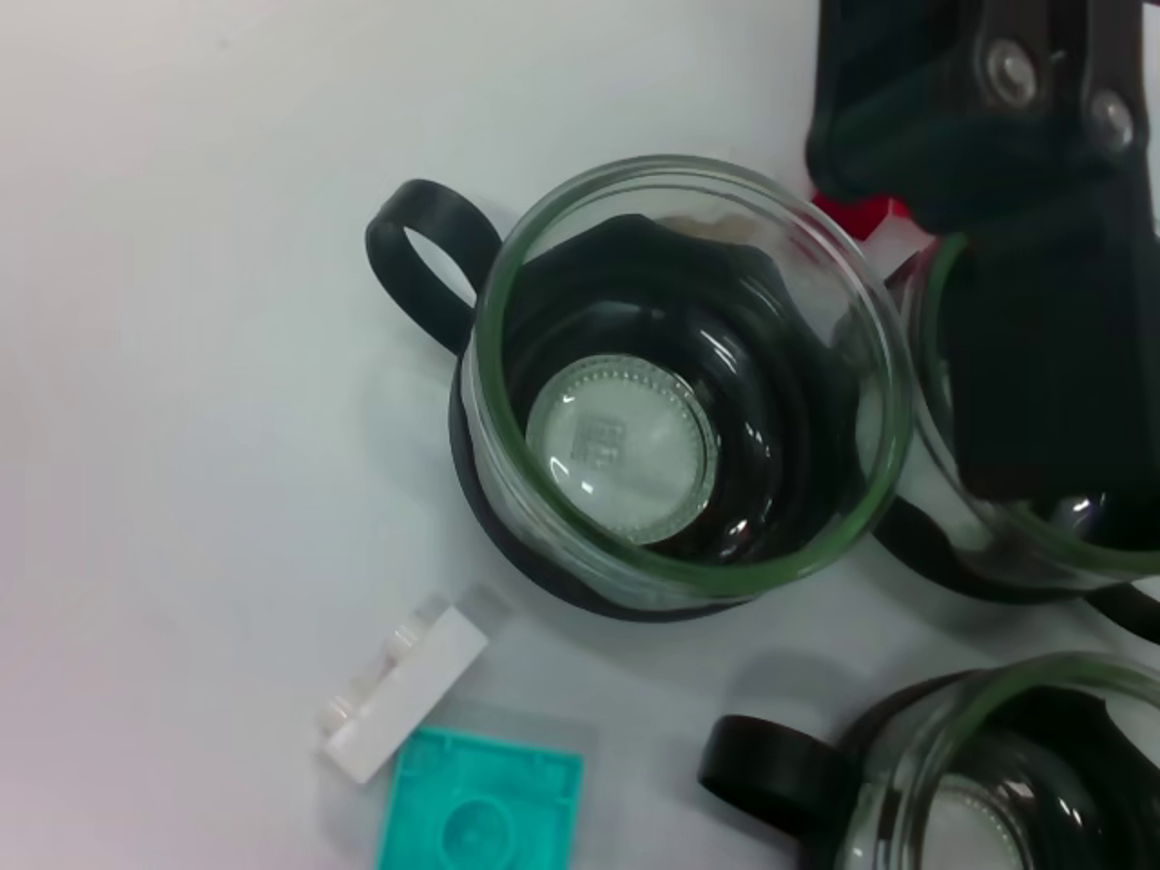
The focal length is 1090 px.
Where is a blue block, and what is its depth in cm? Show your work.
Location: (477, 802)
Opposite edges: (390, 796), (574, 826)
Apparent span = sqrt((574 - 390)^2 + (826 - 796)^2) = 186 px
Actual span: about 3.2 cm
Distance = focal length * actual span / apparent span = 1090 * 3.2 / 186 = 18.8 cm
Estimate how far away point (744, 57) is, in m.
0.256
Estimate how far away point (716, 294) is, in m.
0.211
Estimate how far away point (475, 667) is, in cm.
20.0
